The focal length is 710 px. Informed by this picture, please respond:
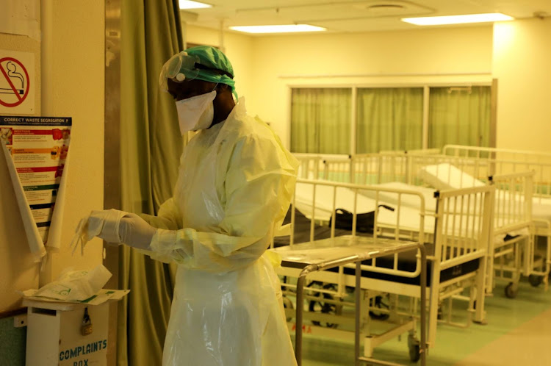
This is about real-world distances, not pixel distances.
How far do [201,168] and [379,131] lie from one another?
7.48m

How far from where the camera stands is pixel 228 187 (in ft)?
6.77

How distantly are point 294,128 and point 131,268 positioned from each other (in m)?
7.15

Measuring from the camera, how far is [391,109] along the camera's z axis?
367 inches

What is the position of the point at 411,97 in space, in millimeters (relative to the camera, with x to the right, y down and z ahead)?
(1762, -1107, 9125)

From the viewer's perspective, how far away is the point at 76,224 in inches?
103

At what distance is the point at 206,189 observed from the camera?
6.97 feet

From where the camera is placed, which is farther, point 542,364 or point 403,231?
point 403,231

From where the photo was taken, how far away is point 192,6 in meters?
7.26

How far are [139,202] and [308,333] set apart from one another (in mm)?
1655

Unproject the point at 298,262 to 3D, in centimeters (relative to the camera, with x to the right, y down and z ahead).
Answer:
(9, 30, 267)

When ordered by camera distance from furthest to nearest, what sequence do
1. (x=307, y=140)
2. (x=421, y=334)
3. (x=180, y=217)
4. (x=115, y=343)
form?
1. (x=307, y=140)
2. (x=421, y=334)
3. (x=115, y=343)
4. (x=180, y=217)

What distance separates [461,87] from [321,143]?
6.96 ft

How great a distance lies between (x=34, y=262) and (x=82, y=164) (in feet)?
1.34

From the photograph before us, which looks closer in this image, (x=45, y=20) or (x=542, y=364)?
(x=45, y=20)

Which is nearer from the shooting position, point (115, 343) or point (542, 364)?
point (115, 343)

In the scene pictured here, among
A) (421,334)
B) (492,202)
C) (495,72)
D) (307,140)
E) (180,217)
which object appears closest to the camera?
(180,217)

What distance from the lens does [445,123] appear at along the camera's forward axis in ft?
29.2

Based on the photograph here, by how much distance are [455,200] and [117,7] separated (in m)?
2.46

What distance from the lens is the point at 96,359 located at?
8.07 feet

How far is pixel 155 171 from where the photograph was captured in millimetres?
3207

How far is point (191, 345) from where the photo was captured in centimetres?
214

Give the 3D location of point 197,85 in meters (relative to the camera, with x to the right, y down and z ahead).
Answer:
(-0.23, -0.29, 2.12)
